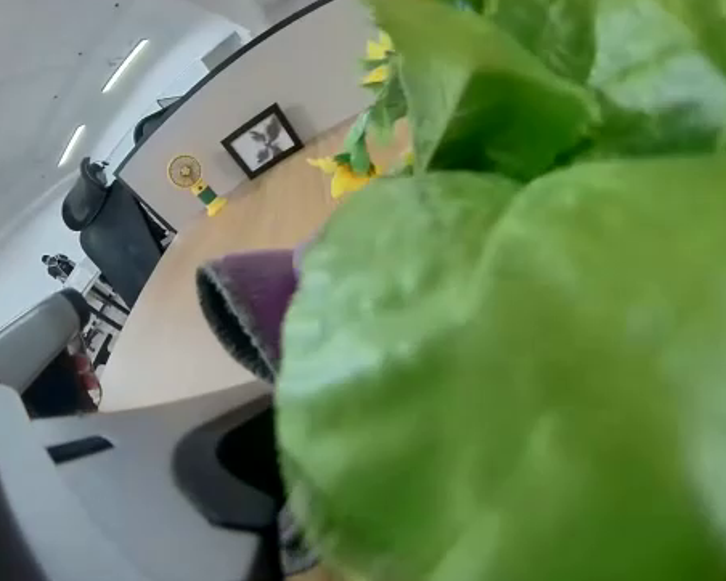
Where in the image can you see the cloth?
(246, 300)

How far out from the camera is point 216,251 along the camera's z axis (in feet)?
1.090

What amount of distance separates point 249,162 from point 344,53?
313 mm

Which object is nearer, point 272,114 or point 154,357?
point 154,357

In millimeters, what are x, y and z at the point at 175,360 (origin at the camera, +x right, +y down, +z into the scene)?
(-198, 83, 218)

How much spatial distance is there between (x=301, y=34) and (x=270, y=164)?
28.4cm

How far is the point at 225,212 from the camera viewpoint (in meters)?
0.427

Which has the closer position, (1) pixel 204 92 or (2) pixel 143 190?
(1) pixel 204 92

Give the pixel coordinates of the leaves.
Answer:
[585, 325]

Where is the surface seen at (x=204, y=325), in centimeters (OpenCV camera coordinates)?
(-16.9, 4.2, 23.2)

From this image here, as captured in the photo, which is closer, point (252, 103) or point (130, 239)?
point (252, 103)

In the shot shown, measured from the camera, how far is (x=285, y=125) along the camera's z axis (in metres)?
0.411

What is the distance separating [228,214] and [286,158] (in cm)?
18.0

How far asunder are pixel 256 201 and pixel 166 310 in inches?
9.22

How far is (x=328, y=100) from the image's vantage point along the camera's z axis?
0.408m

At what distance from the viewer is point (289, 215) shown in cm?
28.3

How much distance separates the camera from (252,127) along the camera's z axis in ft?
1.312

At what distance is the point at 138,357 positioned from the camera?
0.858 feet

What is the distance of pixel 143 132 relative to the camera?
69.4 centimetres
